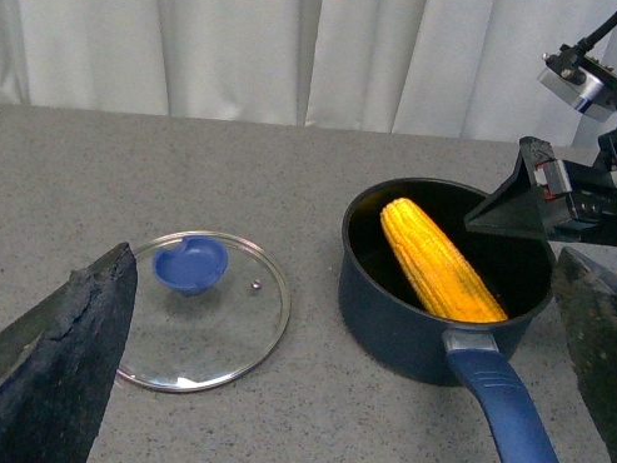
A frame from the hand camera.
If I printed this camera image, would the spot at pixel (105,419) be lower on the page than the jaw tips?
yes
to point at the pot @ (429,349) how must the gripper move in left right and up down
9 cm right and 22 cm down
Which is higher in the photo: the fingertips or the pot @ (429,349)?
the fingertips
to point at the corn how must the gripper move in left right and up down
11 cm right and 20 cm down
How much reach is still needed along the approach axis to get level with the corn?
about 20 cm
